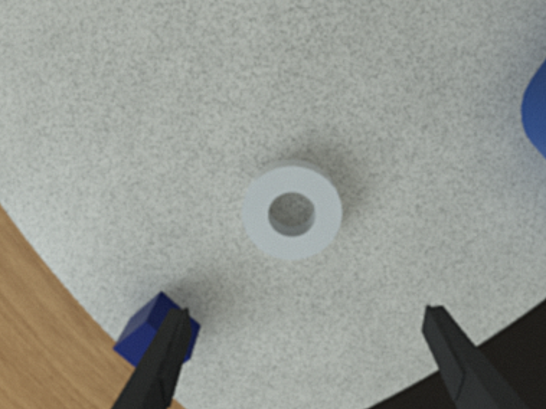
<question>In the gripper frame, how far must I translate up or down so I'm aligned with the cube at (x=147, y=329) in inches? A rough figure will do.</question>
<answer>Measured in the wrist cam image, the cube at (x=147, y=329)'s vertical distance from the end effector's aim line is 4 inches down.</answer>
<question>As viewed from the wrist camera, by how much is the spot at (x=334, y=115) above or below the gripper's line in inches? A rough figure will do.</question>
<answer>To line the gripper up with the spot at (x=334, y=115) in its own frame, it must move 2 inches up.</answer>
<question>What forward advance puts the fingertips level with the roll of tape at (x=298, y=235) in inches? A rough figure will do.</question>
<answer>Looking down the gripper's axis, the fingertips are behind the roll of tape at (x=298, y=235) by 6 inches.</answer>
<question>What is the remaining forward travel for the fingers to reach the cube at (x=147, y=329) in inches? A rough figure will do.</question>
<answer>The forward offset of the cube at (x=147, y=329) from the gripper's fingertips along the approach axis is 5 inches.</answer>
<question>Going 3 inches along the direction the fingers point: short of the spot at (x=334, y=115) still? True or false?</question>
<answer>True</answer>
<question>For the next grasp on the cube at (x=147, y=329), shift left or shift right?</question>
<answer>From the hand's current position, the cube at (x=147, y=329) is to the left.</answer>
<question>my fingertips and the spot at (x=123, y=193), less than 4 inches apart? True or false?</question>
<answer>False</answer>
